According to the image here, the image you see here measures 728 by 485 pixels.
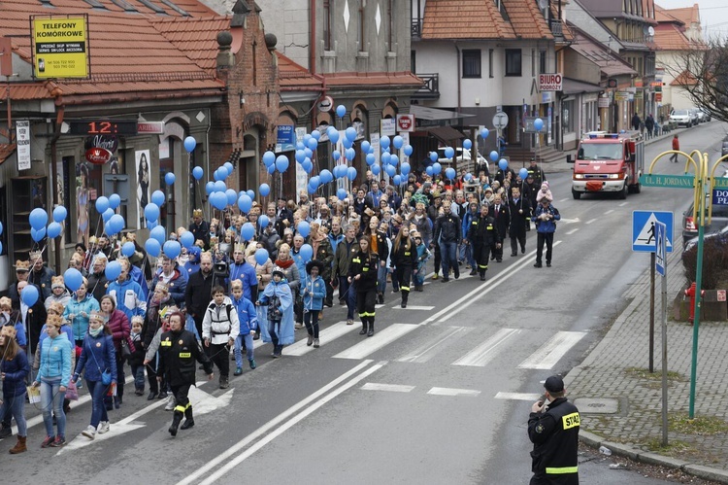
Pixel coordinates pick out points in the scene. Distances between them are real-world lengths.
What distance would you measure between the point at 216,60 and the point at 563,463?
19904 millimetres

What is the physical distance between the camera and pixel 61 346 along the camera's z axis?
13.5 metres

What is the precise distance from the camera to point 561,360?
1784 cm

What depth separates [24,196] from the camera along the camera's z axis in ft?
70.4

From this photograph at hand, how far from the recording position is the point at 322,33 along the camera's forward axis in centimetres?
3625

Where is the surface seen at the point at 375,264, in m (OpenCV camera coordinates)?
(0.18, 0.36, 19.67)

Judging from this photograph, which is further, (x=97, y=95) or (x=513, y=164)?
(x=513, y=164)

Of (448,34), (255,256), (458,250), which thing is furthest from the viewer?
(448,34)

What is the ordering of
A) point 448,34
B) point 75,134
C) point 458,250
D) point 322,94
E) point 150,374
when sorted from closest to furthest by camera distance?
point 150,374 < point 75,134 < point 458,250 < point 322,94 < point 448,34

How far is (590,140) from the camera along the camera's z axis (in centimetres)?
4303

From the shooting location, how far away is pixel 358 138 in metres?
39.1

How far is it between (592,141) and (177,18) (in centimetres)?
1825

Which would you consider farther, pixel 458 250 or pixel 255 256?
pixel 458 250

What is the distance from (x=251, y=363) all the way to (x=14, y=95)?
23.7ft

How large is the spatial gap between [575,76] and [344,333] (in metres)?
57.4

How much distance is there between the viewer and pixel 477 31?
191 ft

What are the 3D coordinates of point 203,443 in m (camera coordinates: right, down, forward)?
(-1.80, 2.25, 13.54)

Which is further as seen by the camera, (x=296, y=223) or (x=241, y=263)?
(x=296, y=223)

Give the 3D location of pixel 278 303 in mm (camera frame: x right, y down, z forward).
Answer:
(-1266, 901, 17828)

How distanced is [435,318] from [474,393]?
530 centimetres

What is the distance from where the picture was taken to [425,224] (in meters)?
25.3

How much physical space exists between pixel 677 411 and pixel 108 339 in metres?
6.80

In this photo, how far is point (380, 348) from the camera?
18547 millimetres
